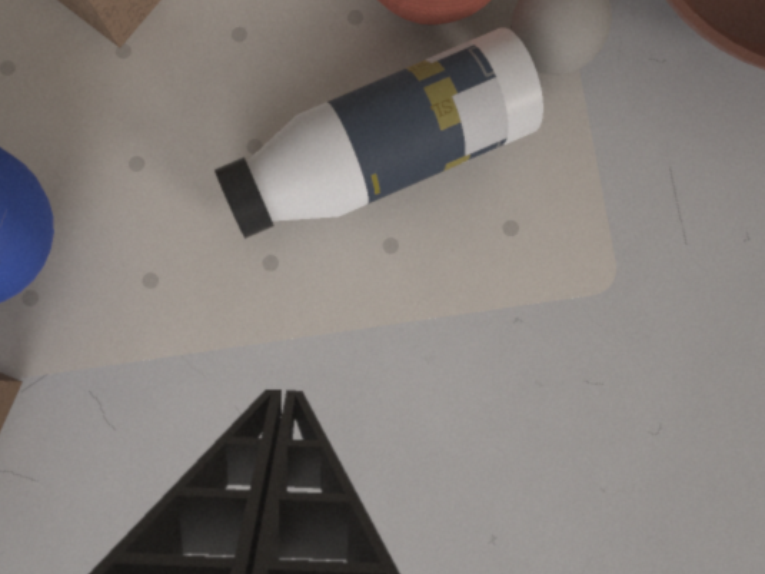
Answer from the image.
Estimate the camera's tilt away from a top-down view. 9°
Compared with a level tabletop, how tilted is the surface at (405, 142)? 30°
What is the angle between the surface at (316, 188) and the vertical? 47°
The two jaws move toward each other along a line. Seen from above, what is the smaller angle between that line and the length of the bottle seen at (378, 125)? 26°
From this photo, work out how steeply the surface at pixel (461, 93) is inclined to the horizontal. 8°
